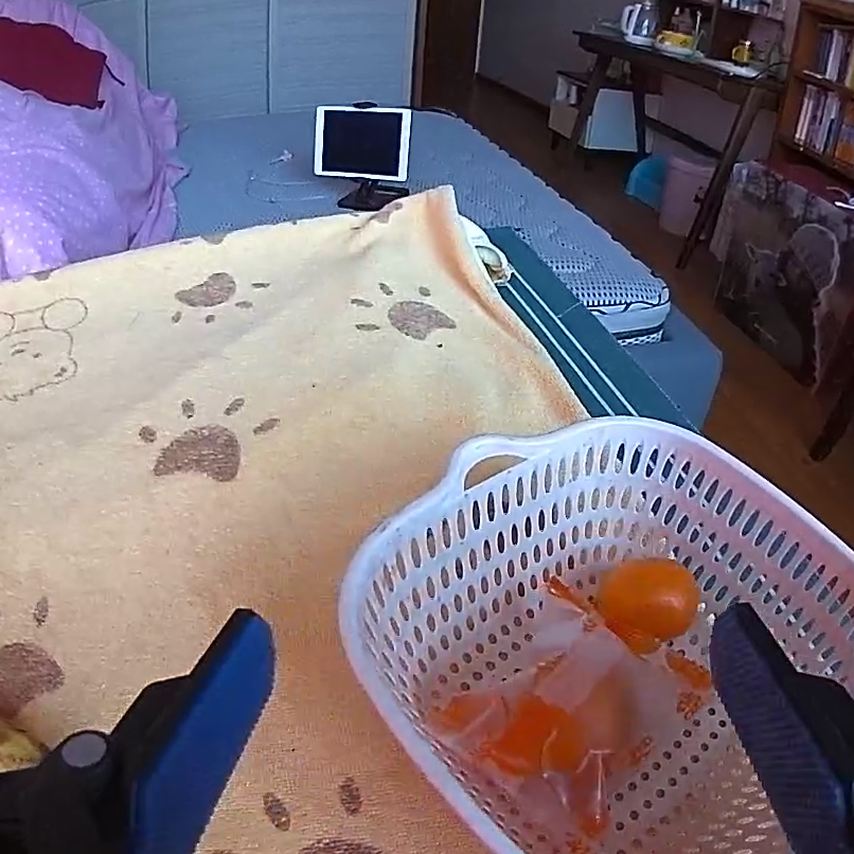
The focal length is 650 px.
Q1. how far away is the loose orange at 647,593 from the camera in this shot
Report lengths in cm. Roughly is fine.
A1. Maybe 24cm.

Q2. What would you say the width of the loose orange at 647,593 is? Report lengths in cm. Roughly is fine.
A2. roughly 4cm

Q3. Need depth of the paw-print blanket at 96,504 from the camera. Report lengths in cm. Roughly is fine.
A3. Looks like 27cm.

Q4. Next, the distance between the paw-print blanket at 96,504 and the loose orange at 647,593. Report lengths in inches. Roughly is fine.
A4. Around 10in.

